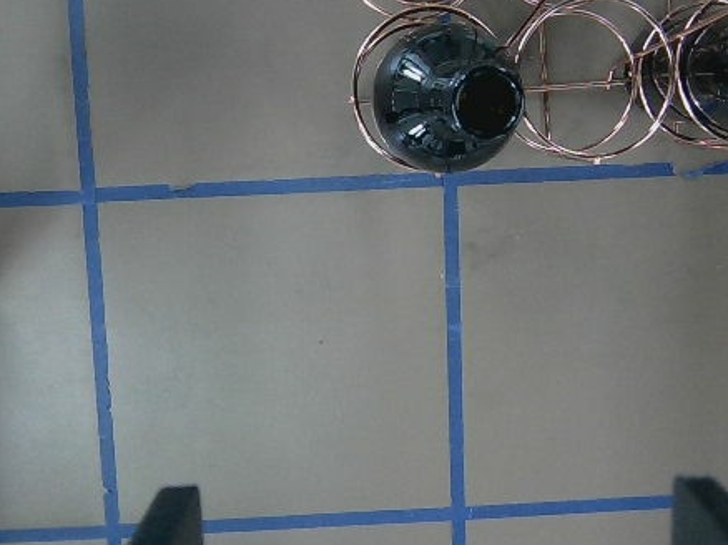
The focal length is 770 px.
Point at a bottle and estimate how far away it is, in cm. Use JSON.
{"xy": [449, 97], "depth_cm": 27.2}
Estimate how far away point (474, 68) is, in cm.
26.7
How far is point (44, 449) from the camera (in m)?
0.535
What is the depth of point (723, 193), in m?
0.531
